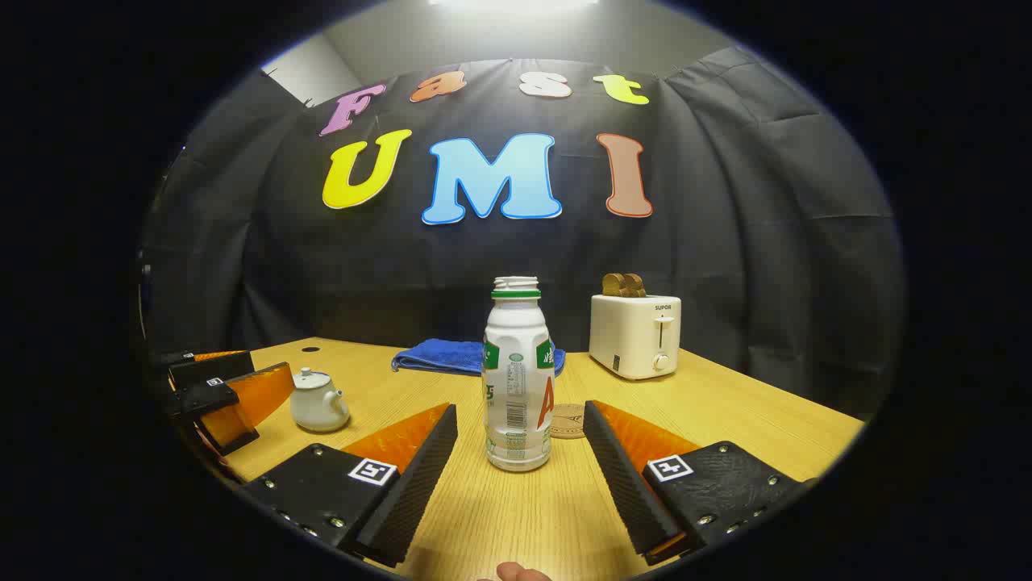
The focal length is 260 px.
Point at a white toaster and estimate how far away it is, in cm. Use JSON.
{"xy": [636, 335], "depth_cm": 38.9}
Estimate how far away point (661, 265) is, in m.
0.594
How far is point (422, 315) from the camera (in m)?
0.636
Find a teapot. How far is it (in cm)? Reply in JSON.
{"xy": [318, 400], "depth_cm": 18.7}
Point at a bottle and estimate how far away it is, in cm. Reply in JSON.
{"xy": [518, 378], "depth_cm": 17.2}
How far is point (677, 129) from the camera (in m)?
0.538
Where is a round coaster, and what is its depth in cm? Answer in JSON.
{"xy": [568, 420], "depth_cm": 28.2}
